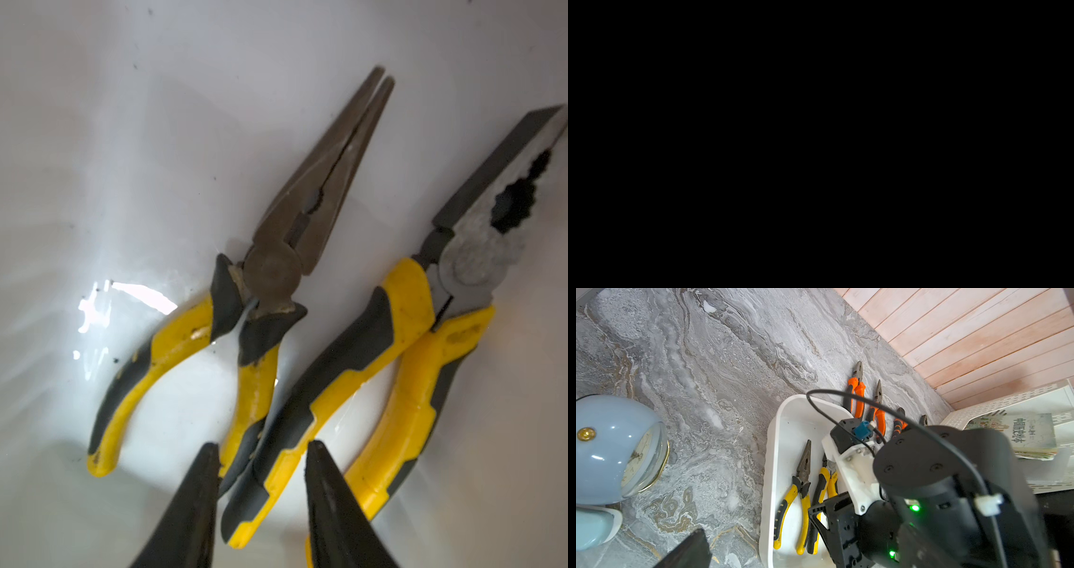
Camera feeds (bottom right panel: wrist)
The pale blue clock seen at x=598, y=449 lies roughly 16cm from the fingertips.
